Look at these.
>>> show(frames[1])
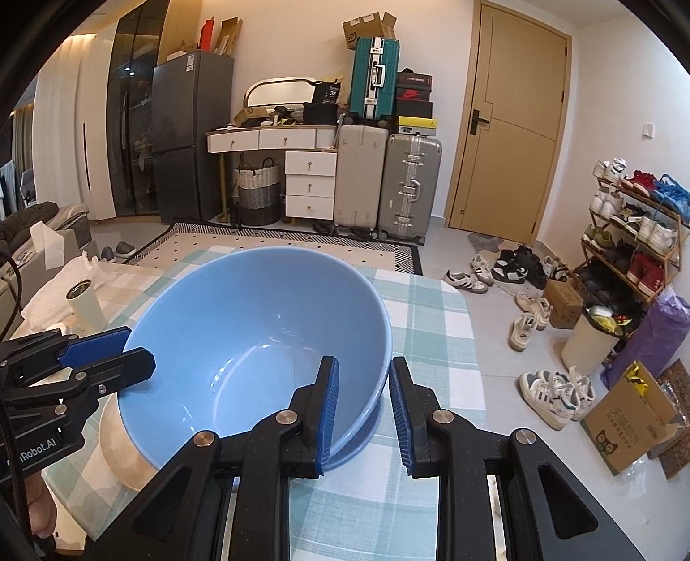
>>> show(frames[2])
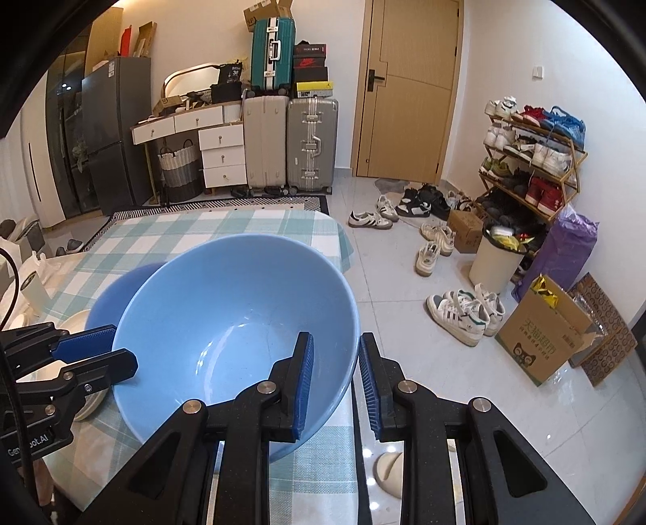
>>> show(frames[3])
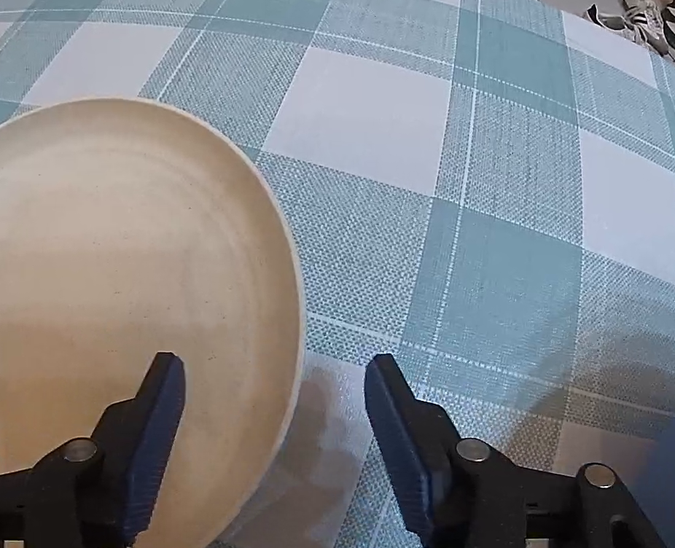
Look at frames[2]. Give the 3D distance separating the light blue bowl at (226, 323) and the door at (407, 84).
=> Around 2.80 metres.
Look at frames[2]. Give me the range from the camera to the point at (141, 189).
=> Around 1.87 metres.
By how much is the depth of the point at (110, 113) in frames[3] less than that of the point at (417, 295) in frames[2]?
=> 1.05 metres.
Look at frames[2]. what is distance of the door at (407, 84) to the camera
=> Around 1.89 metres.
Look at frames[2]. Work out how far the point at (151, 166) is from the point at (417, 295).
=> Around 2.68 metres.
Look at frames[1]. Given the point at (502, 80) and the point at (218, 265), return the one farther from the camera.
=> The point at (502, 80).
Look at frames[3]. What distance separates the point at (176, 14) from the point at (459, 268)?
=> Around 0.24 metres.
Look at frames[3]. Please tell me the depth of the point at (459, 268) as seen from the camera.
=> Around 0.20 metres.
